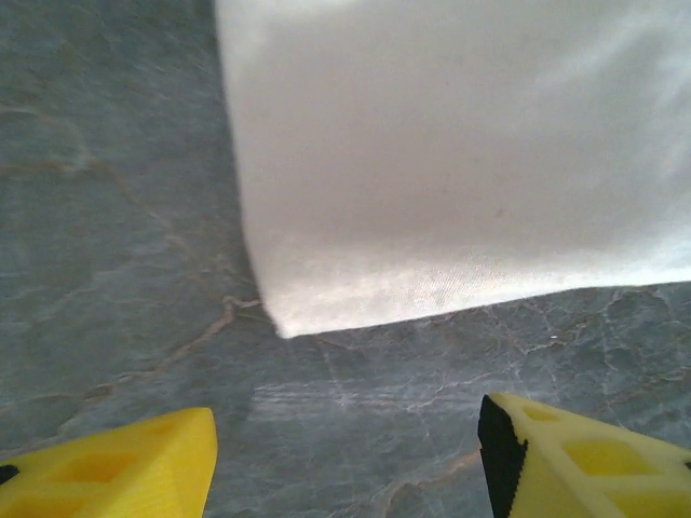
Range to pixel (112, 307) (mm)?
145

Is pixel (510, 436) nearer to the camera than pixel (111, 134), or the other way round?
pixel (510, 436)

What depth does the camera see pixel (514, 60) at (mm)?
133

Quick check: how far is pixel (510, 147) from pixel (510, 436) (mm)?
95

I'd like to know the distance between pixel (173, 248) and pixel (112, 307). (Unit: mm)
30

